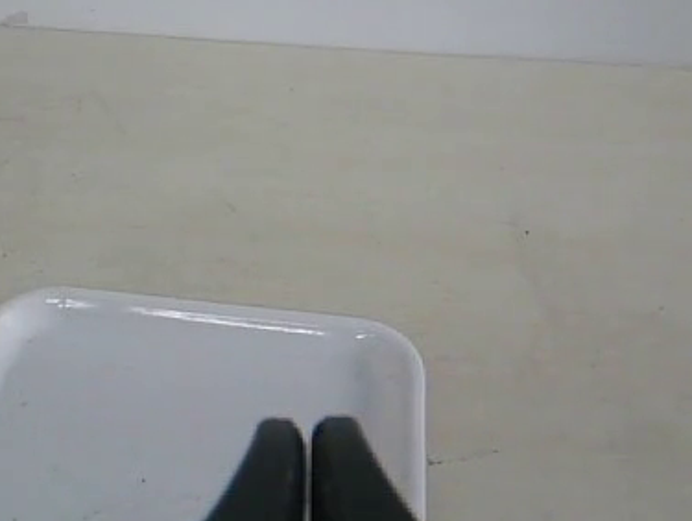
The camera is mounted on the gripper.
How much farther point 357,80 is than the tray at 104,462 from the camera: twenty-eight centimetres.
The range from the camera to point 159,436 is thirty-six centimetres.
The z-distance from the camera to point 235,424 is thirty-seven centimetres.
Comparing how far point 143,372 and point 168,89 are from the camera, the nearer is point 143,372.
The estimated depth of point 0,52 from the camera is sixty-three centimetres.
